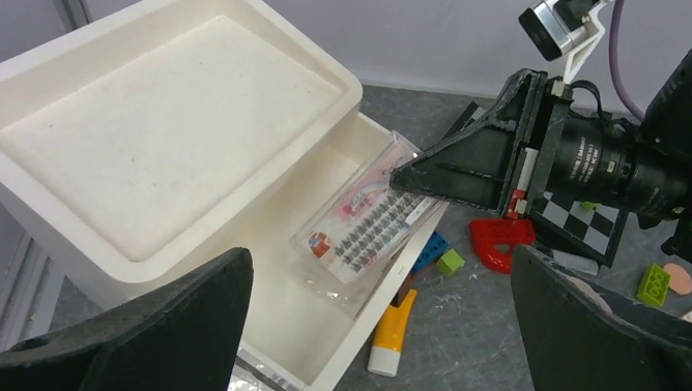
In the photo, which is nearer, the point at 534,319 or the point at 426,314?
the point at 534,319

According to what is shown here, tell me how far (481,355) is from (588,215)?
0.956ft

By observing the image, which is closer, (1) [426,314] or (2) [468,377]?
(2) [468,377]

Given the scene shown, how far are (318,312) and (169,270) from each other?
137mm

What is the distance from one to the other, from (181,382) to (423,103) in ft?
2.47

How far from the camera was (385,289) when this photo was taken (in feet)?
1.16

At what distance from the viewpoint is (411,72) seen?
0.82 m

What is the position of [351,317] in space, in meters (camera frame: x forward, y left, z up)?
(0.396, -0.006, -0.108)

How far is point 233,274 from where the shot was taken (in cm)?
13.2

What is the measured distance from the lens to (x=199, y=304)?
10.8 cm

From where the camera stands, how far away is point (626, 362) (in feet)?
0.24

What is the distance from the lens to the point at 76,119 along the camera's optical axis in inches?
14.69

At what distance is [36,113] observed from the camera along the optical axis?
0.37m

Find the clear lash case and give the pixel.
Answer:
[364, 228]

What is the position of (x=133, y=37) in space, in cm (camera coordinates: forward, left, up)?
(40.5, 18.3, 13.7)

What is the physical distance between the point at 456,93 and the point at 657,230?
1.409 ft

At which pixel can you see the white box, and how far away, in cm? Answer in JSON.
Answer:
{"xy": [1, 147], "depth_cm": 34.5}

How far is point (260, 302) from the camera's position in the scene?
0.39m
